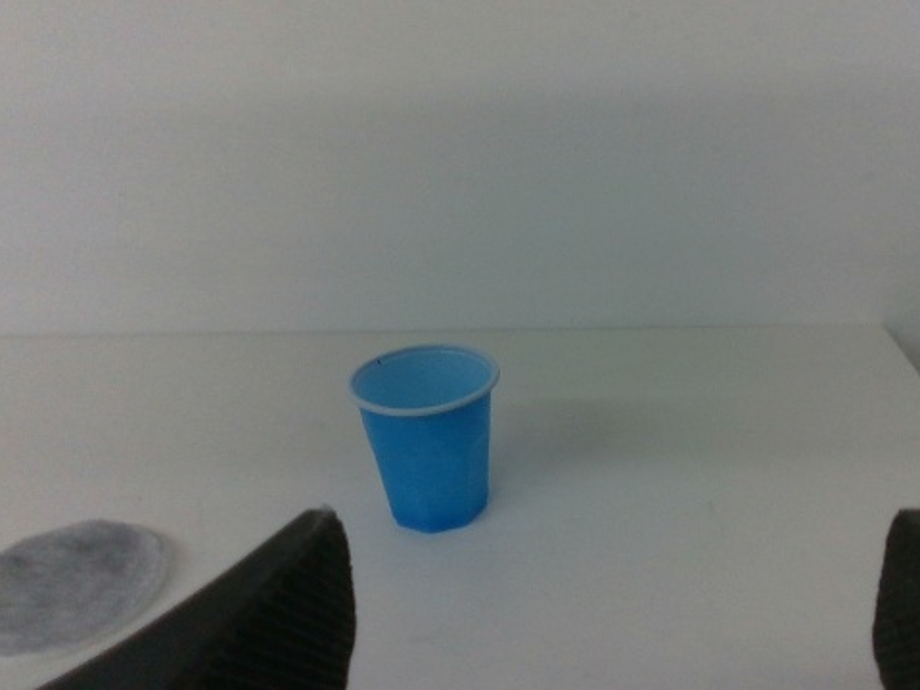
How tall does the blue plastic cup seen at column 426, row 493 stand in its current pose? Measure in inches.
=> ~3.0 inches
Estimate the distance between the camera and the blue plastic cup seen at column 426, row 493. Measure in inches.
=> ~16.5 inches
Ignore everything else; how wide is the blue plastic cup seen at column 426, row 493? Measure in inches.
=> ~2.3 inches
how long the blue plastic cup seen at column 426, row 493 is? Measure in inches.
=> ~3.7 inches
